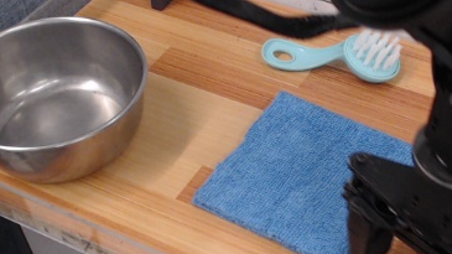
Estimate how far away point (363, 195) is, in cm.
36.5
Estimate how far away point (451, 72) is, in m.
0.291
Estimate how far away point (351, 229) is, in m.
0.376
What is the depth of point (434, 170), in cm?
30.1
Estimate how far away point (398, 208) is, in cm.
34.4
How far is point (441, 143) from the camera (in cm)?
30.0
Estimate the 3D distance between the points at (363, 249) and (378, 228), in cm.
1.9
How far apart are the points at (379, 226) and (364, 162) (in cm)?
3.2
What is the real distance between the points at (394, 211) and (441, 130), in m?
0.079
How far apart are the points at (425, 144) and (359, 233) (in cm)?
7.9
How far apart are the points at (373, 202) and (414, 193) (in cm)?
3.8
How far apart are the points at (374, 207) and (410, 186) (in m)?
0.038
